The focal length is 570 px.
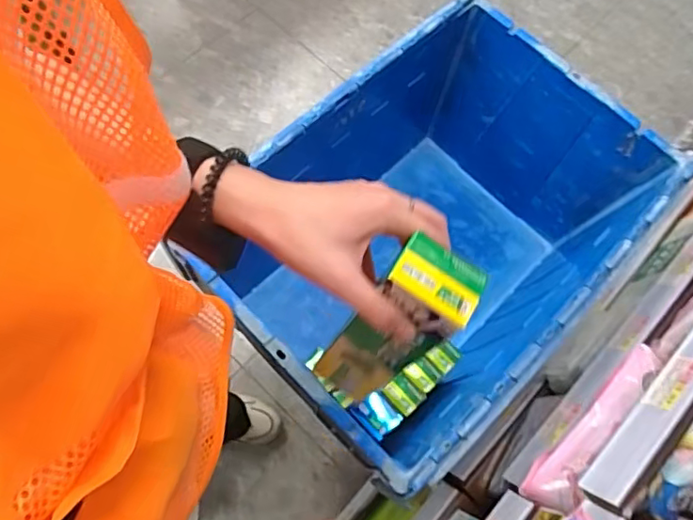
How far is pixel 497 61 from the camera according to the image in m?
0.862

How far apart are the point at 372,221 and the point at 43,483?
0.753 ft

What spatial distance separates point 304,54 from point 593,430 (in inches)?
55.18

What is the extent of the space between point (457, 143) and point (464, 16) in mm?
277

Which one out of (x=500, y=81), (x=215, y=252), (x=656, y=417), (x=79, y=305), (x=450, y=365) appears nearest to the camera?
(x=79, y=305)

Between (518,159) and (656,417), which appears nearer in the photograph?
(656,417)

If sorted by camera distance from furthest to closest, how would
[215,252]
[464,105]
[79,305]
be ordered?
1. [464,105]
2. [215,252]
3. [79,305]

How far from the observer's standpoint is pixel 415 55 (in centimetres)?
80.2

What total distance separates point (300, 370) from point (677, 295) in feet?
1.672

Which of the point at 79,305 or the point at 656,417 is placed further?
the point at 656,417

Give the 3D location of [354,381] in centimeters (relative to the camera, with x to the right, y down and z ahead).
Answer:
(0.6, 10.4, 50.3)

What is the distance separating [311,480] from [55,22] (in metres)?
1.217

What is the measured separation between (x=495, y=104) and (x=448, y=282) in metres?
0.671

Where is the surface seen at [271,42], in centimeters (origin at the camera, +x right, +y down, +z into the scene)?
(-23.3, -67.2, 172.6)

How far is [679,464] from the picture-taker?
1.503ft

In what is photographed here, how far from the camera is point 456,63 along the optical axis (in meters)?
0.925

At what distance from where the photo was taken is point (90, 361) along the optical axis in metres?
0.273

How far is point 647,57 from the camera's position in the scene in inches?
71.26

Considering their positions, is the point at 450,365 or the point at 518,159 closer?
the point at 450,365

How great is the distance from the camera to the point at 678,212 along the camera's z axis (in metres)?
1.092

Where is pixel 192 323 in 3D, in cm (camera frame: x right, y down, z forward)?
(-13.2, 5.3, 48.8)

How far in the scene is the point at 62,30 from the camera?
0.227m

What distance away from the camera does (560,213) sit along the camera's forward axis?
98.8cm
